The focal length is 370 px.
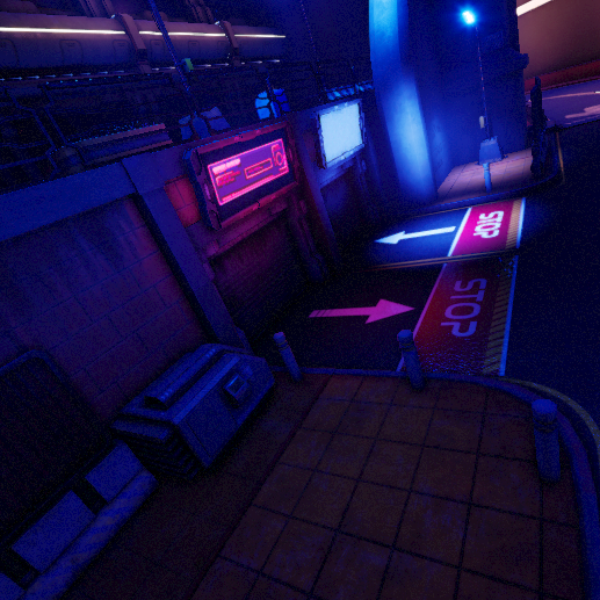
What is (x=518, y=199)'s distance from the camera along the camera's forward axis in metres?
12.6

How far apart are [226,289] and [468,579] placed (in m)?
7.45

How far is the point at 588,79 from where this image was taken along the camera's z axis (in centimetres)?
3364

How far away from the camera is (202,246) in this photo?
7.95m

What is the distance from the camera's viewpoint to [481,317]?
731cm

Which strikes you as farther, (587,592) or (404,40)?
(404,40)

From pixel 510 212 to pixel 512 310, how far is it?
608 centimetres

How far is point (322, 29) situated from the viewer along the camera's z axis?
61.2ft

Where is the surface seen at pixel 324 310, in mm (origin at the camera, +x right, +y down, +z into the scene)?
(701, 306, 10167)

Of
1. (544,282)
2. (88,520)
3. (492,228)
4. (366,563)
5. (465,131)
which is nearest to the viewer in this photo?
(366,563)

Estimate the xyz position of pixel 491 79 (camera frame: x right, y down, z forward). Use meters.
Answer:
(8.89, -10.16, 16.92)

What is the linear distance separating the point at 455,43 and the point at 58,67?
648 inches

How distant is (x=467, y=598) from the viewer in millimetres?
3243

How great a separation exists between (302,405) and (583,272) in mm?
6467

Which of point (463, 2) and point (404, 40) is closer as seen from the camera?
point (404, 40)

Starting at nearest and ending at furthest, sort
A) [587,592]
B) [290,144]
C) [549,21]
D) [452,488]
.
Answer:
[587,592] < [452,488] < [290,144] < [549,21]

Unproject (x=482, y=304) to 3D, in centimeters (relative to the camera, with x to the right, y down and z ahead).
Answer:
(393, 11, 770)

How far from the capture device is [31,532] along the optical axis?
4811 millimetres

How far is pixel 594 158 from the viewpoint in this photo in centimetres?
1360

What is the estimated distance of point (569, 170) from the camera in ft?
44.1

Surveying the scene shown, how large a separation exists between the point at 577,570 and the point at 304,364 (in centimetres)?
564

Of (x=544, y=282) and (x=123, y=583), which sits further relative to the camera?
(x=544, y=282)

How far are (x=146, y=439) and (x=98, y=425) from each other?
2.64ft
